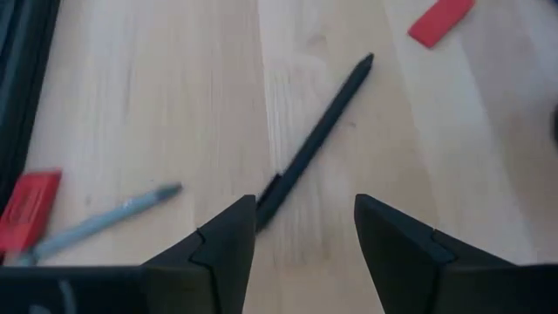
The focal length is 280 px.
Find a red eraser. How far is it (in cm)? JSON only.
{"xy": [23, 219], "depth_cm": 15.3}
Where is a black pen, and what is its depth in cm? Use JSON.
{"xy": [274, 195], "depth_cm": 15.8}
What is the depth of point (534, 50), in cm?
19.1
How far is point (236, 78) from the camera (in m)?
0.189
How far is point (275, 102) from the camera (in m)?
0.183
